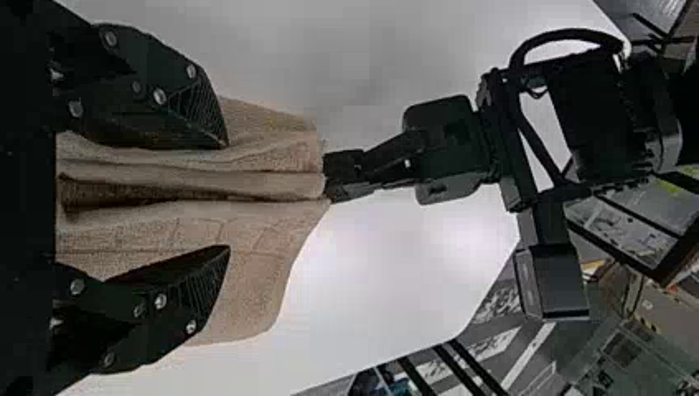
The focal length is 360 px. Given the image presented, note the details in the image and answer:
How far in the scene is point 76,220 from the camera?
217mm

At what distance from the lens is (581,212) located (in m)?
3.19

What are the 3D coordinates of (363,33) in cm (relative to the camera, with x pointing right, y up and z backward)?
(0.7, 13.1, -28.8)

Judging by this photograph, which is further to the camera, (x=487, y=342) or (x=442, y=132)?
(x=487, y=342)

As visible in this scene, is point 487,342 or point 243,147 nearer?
point 243,147

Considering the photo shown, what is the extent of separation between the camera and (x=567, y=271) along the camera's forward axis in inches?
8.50

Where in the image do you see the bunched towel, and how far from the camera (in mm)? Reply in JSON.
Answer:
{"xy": [264, 230], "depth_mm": 292}

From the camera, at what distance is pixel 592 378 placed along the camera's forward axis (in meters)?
8.44

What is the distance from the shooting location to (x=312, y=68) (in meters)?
0.28

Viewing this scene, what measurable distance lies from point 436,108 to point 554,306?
15.0 cm

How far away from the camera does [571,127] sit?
0.26 m

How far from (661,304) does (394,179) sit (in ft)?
26.52

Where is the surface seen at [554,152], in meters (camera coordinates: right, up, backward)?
(0.328, 0.072, -0.584)

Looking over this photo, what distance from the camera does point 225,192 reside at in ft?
0.86

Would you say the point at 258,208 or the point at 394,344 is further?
the point at 394,344

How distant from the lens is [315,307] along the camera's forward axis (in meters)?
0.43

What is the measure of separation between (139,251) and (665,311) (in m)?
8.24
